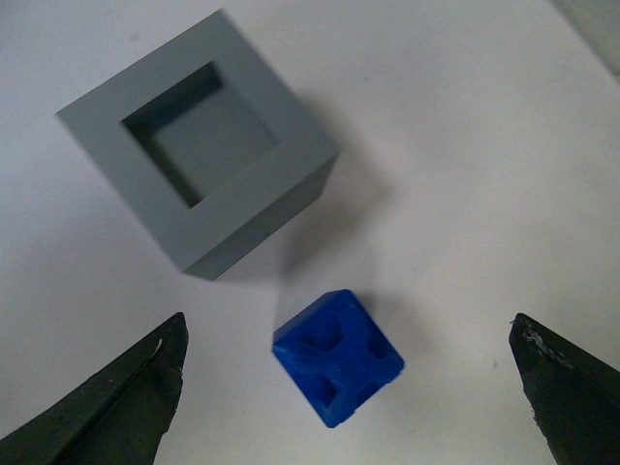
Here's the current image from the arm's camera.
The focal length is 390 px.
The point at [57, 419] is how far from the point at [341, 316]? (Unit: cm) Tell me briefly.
Between the point at [341, 316] and the point at [57, 419], the distance is 11.4 cm.
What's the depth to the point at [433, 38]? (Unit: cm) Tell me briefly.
The camera sees the point at [433, 38] at a depth of 30.1 cm.
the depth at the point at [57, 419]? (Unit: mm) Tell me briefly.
The point at [57, 419] has a depth from the camera of 63 mm.
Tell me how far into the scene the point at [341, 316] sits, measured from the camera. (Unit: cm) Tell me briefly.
The point at [341, 316] appears at a camera distance of 16.3 cm.
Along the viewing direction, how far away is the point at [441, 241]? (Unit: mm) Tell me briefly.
The estimated depth of the point at [441, 241] from the camera is 266 mm.
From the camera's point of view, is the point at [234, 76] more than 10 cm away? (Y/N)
Y
